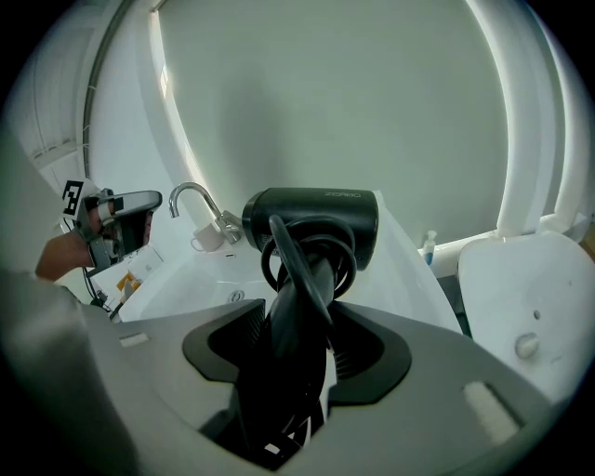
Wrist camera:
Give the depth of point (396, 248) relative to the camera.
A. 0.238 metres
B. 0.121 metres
A

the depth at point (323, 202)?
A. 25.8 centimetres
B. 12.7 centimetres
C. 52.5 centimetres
B

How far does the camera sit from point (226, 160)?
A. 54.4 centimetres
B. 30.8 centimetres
A

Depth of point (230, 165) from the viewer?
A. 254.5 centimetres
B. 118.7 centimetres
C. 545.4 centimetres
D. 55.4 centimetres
D

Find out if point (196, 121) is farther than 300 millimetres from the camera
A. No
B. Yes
B

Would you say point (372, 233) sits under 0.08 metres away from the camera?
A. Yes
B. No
B

